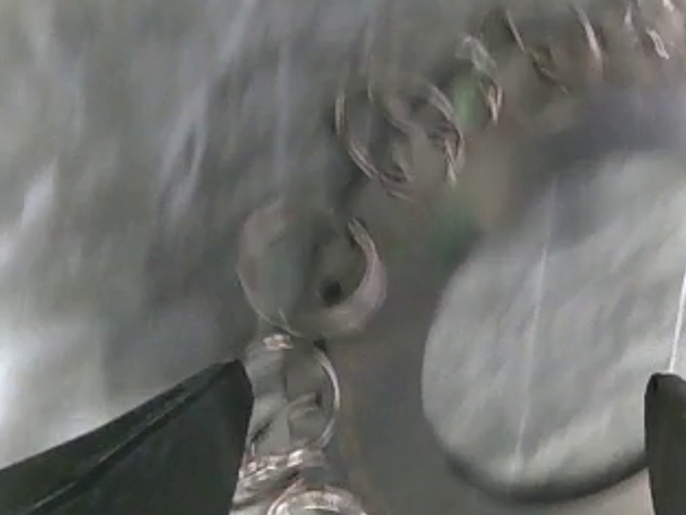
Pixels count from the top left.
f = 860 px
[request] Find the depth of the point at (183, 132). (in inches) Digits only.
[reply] 5.6
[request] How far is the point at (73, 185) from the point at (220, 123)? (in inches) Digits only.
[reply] 1.0
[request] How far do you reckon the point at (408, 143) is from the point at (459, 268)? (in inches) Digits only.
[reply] 1.1
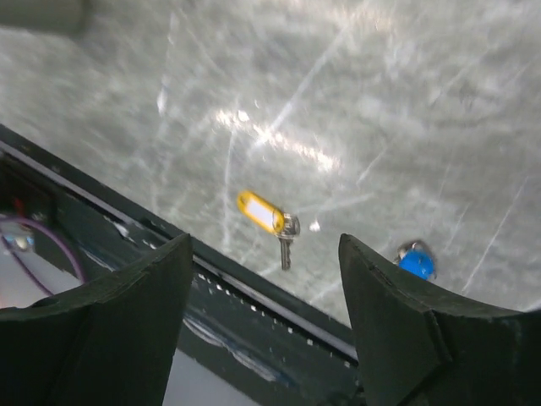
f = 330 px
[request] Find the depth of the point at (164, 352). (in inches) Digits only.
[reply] 4.3
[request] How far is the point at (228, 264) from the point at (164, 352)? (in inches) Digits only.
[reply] 8.7
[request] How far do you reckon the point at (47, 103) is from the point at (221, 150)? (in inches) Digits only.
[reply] 9.5
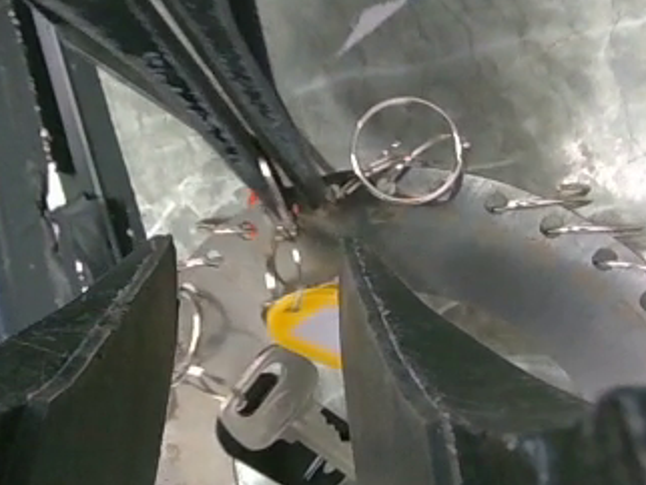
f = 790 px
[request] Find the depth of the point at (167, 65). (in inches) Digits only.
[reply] 5.6
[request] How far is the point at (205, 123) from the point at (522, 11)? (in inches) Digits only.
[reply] 3.7
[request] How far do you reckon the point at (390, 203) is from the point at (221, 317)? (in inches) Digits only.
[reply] 1.8
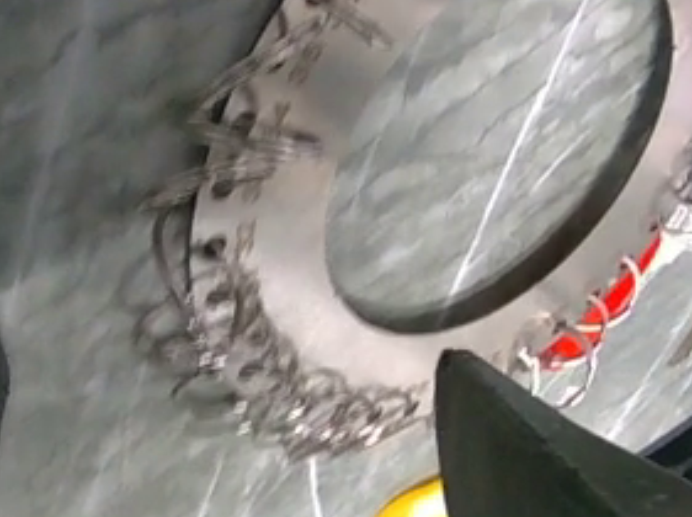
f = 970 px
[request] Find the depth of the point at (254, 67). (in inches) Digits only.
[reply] 5.8
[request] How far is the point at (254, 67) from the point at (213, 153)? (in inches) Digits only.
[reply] 0.6
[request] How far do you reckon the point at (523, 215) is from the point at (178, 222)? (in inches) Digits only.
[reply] 3.6
